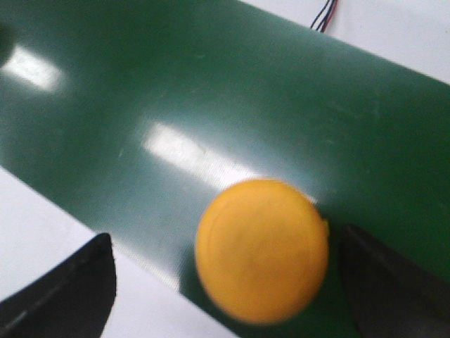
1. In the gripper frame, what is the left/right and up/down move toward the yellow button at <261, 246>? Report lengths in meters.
Right 0.011 m / up 0.005 m
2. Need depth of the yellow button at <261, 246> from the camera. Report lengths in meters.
0.113 m
